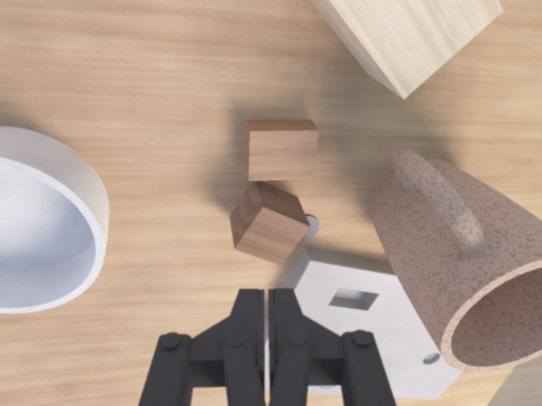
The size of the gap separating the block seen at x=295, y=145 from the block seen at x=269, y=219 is 0.6 cm.
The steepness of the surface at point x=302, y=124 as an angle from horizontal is 90 deg.
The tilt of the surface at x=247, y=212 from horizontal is 90 deg.
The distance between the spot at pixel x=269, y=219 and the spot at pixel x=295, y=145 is 3.9 cm.
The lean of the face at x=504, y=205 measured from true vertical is 3 deg.
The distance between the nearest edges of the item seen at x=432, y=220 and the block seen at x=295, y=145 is 3.7 cm.
